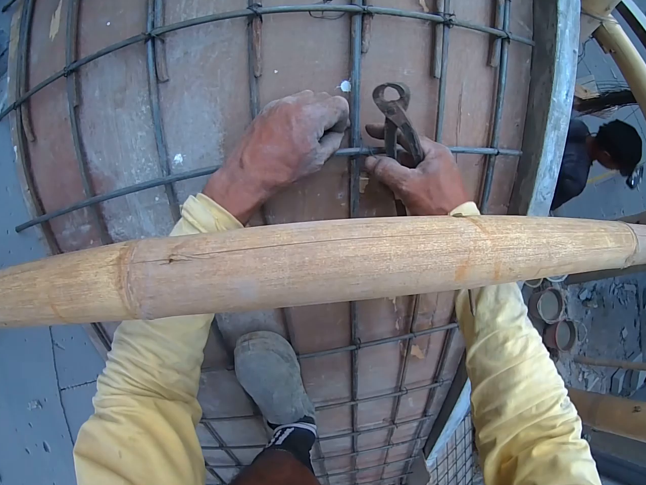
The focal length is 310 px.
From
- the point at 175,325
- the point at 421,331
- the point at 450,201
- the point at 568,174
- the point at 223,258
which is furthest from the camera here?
the point at 568,174

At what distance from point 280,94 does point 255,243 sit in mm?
223

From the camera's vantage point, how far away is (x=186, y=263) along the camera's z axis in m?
0.155

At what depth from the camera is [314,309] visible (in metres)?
0.477

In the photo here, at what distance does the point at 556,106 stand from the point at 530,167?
0.098m

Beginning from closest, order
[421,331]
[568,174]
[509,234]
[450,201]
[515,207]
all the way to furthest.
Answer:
[509,234] < [450,201] < [515,207] < [421,331] < [568,174]

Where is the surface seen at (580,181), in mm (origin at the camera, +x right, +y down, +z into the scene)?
(987, -276, 891)

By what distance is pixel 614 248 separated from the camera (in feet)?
0.633

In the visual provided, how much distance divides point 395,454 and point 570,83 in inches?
41.96

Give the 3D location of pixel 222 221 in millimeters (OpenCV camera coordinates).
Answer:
(-84, -19, 250)

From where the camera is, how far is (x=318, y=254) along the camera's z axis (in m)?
0.165

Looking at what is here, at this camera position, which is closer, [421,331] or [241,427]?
[421,331]

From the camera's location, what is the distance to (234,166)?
0.263 meters

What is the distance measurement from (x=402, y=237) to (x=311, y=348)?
1.238 feet

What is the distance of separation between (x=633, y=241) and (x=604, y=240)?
0.070 m

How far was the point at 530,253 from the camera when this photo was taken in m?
0.181

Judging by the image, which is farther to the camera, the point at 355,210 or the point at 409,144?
the point at 355,210

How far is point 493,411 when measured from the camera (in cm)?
23.3

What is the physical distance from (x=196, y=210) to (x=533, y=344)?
326 mm

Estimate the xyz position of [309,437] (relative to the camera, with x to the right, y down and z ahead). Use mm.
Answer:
(-32, 312, 430)

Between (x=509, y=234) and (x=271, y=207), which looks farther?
(x=271, y=207)

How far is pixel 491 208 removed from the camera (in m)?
0.421

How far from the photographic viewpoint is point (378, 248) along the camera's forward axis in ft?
0.554
